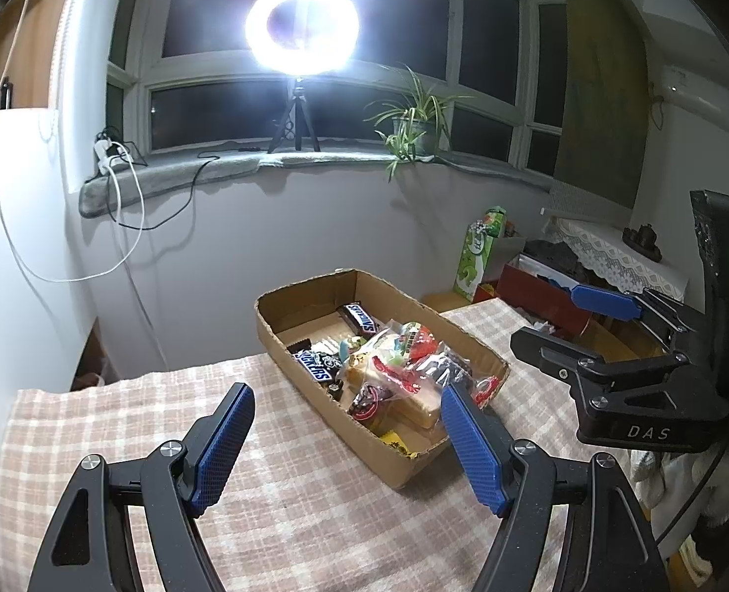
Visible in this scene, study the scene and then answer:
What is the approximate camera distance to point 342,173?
2.161ft

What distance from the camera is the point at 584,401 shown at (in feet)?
0.294

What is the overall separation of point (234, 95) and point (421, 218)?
975 millimetres

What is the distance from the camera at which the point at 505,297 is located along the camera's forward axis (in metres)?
0.834

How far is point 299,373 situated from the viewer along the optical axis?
10.36 inches

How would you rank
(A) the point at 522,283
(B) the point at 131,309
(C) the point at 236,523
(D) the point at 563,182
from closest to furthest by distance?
(C) the point at 236,523
(B) the point at 131,309
(A) the point at 522,283
(D) the point at 563,182

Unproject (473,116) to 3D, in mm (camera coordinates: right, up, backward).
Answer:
(673, 1086, -1533)

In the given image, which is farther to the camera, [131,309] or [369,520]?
[131,309]

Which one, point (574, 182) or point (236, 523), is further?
point (574, 182)

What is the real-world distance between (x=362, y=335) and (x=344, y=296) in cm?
8.0

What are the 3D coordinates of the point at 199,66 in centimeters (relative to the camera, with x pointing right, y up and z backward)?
(-65.2, 95.1, -84.0)

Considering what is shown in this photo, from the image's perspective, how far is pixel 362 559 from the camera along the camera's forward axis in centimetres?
16.0

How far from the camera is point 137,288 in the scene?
557 millimetres

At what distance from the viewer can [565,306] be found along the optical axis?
71.3 centimetres

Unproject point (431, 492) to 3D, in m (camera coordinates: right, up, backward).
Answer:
(0.060, -0.166, -0.215)

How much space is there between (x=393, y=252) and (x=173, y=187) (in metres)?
0.582

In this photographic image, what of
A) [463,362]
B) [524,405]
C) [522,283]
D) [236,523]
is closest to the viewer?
[236,523]

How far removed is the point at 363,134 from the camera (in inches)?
52.81

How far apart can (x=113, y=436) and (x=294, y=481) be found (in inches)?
7.56

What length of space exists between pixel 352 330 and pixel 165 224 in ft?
1.547

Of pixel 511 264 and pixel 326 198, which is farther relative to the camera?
pixel 511 264

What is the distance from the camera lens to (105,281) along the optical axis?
19.92 inches

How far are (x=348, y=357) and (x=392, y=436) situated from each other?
90 mm
